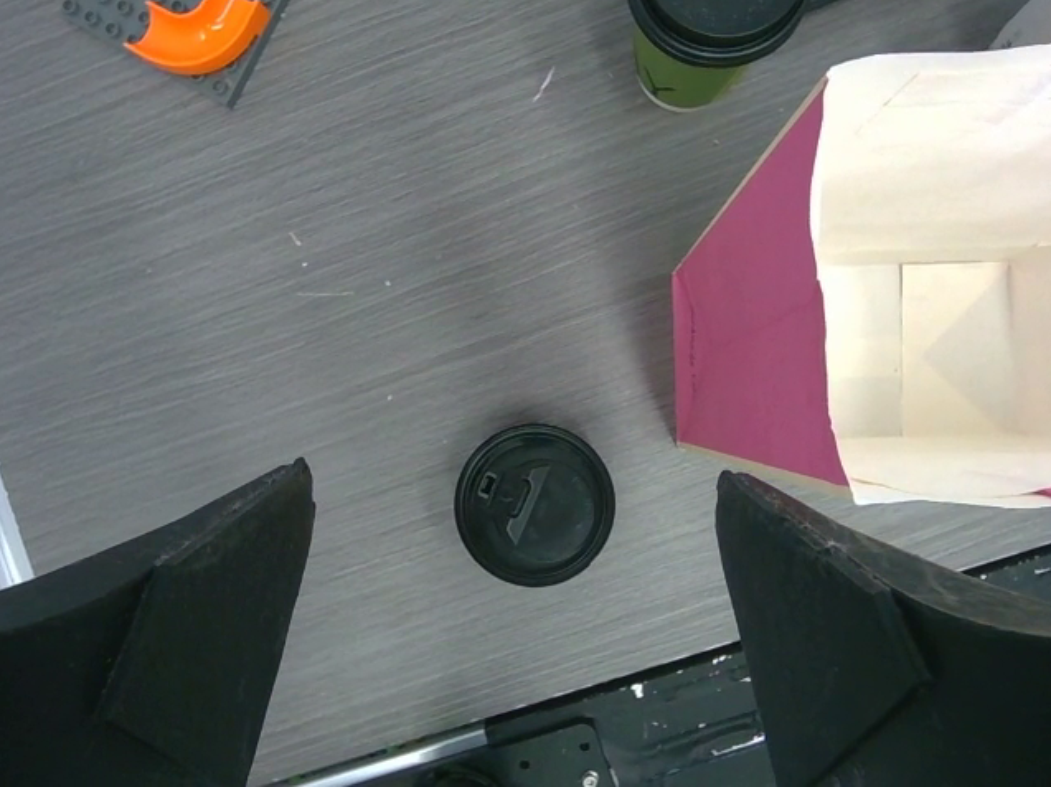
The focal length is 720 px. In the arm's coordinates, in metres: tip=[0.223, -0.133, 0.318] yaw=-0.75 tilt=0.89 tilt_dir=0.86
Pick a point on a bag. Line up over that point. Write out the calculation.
Bag: pixel (949, 279)
Going straight down, the gripper lands at: (537, 435)
Error right in the image: about 0.255 m
Error up in the image: about 0.096 m
Image right, in the arm's axes = (cos(yaw), sin(yaw)) = (cos(-0.75), sin(-0.75)) = (0.732, -0.682)
Image up, in the arm's axes = (-sin(yaw), cos(yaw)) = (0.682, 0.732)
Move = error right * image right + error up * image up = 0.255 * (0.732, -0.682) + 0.096 * (0.682, 0.732) = (0.252, -0.104) m
Goal = tip + move = (0.223, -0.133) + (0.252, -0.104) = (0.475, -0.237) m
Distance to move = sqrt(0.252^2 + (-0.104)^2) = 0.273 m
Already lined up (within 0.02 m)? 0.273 >= 0.02, so no
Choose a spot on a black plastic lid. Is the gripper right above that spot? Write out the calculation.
Black plastic lid: pixel (711, 28)
Going straight down, the gripper lands at: (537, 435)
Error right in the image: about 0.082 m
Error up in the image: about 0.192 m
Image right, in the arm's axes = (cos(yaw), sin(yaw)) = (cos(-0.75), sin(-0.75)) = (0.732, -0.682)
Image up, in the arm's axes = (-sin(yaw), cos(yaw)) = (0.682, 0.732)
Move = error right * image right + error up * image up = 0.082 * (0.732, -0.682) + 0.192 * (0.682, 0.732) = (0.191, 0.085) m
Goal = tip + move = (0.223, -0.133) + (0.191, 0.085) = (0.414, -0.048) m
Distance to move = sqrt(0.191^2 + 0.085^2) = 0.209 m
Lined up (within 0.02 m)? 0.209 >= 0.02, so no
